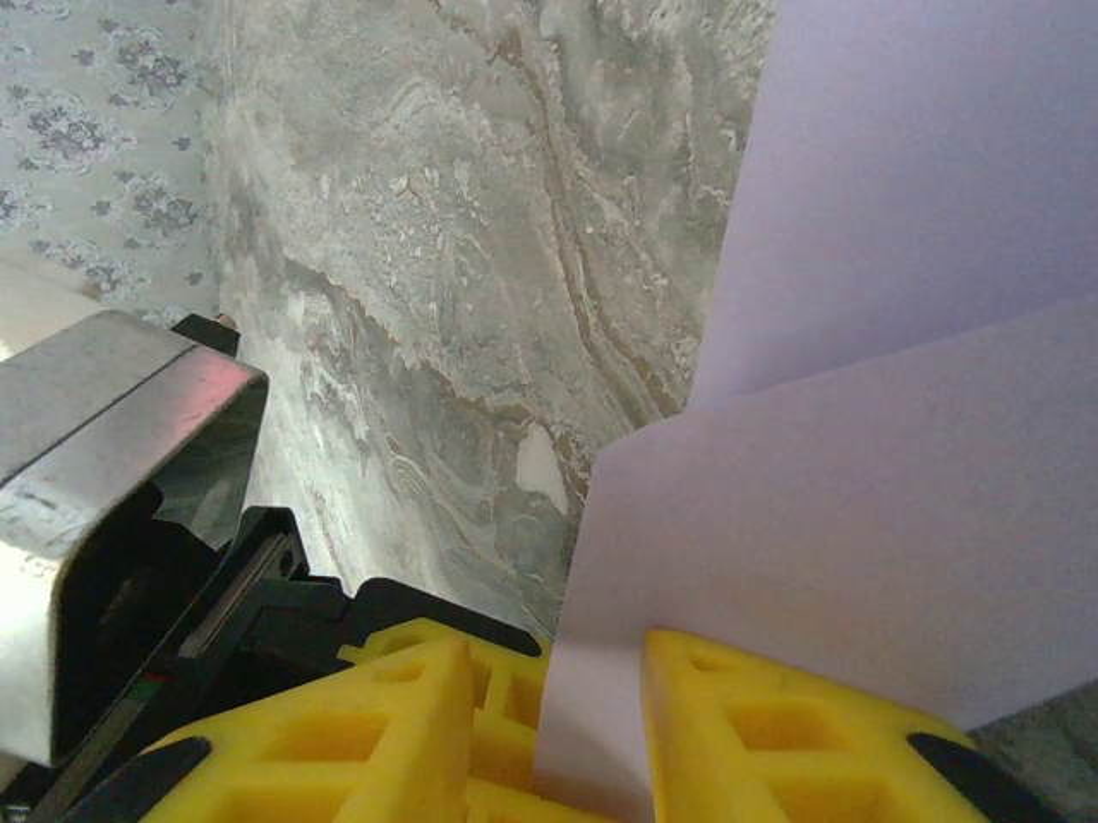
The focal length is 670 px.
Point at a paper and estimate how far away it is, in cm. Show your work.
Pixel: (875, 523)
Edges: (775, 390), (859, 685)
Apparent span = √((859 - 775)² + (685 - 390)²) = 307 px
True span ≈ 3.2 cm
Distance from the camera = focal length × true span / apparent span = 670 × 3.2 / 307 = 7.0 cm
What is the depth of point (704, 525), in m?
0.08
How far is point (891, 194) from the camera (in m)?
0.07
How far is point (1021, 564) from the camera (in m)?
0.06
